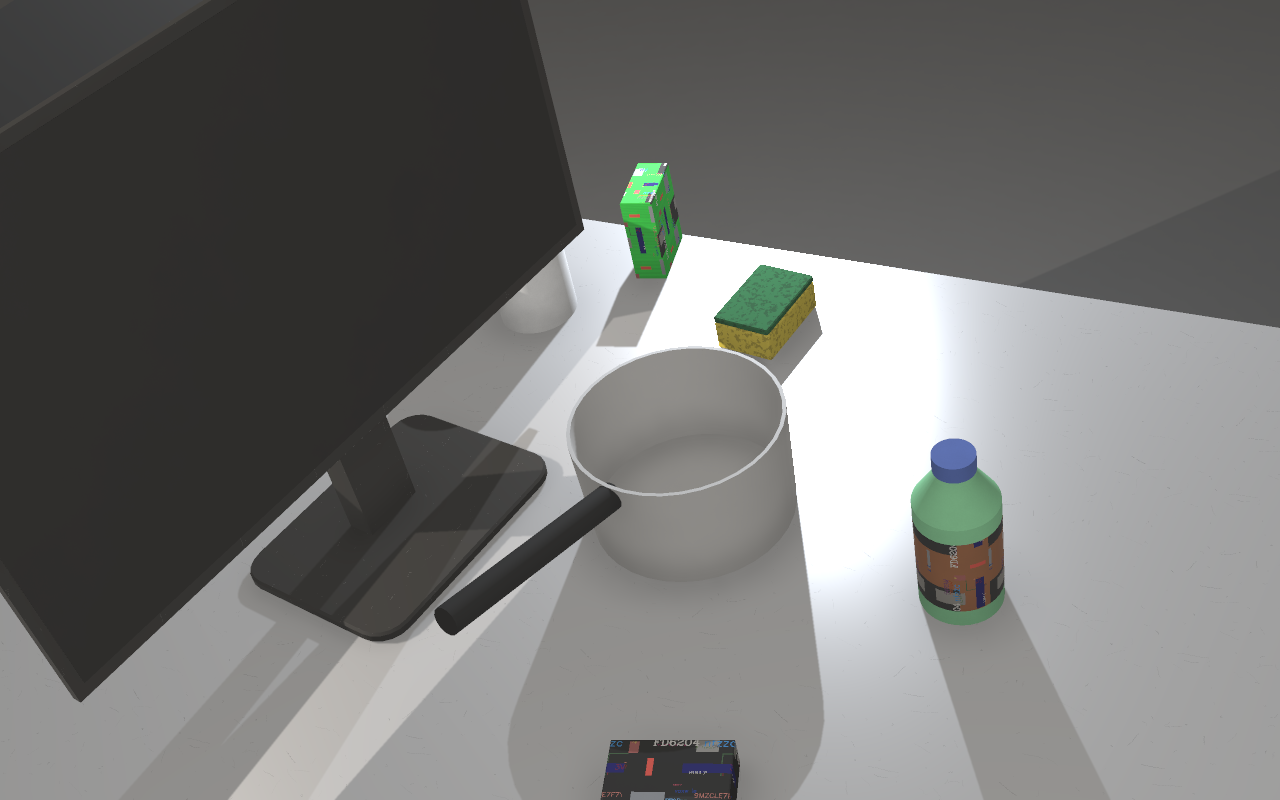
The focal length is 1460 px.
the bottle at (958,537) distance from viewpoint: 97.4 cm.
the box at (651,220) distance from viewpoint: 136.9 cm.
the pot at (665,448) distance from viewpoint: 122.2 cm.
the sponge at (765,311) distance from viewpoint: 128.8 cm.
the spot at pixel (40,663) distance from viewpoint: 117.0 cm.
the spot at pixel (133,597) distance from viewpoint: 99.7 cm.
